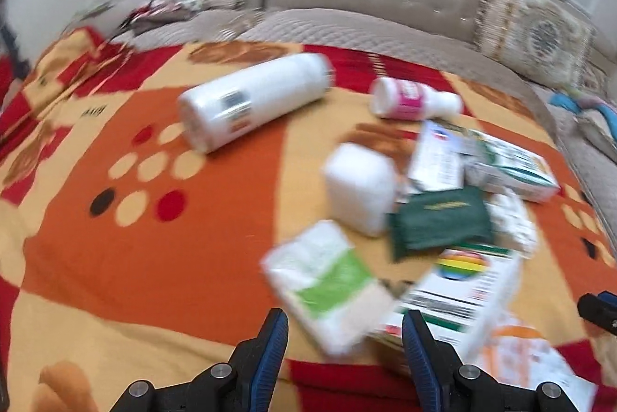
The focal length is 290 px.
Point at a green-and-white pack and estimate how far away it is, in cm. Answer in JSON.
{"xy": [327, 281], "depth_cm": 18.7}
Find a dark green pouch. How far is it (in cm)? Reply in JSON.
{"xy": [442, 220], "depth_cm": 22.2}
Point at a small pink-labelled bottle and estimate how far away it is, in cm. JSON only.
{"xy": [411, 98], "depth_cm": 31.6}
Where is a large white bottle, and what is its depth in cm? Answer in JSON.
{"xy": [254, 98], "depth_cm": 25.3}
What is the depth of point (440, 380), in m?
0.08
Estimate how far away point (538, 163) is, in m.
0.29
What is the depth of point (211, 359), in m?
0.16
